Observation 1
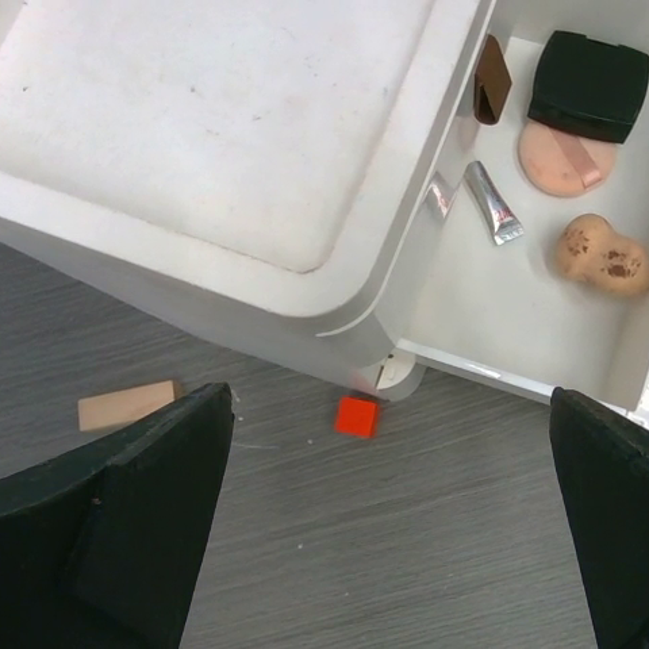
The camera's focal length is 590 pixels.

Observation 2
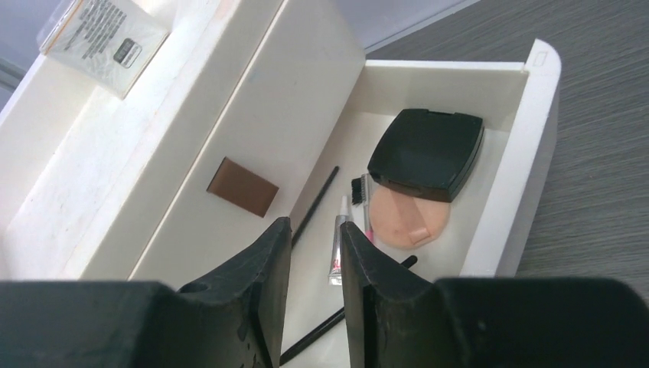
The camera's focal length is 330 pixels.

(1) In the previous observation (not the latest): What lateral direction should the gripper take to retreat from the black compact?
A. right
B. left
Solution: B
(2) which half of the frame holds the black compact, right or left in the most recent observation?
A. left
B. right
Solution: B
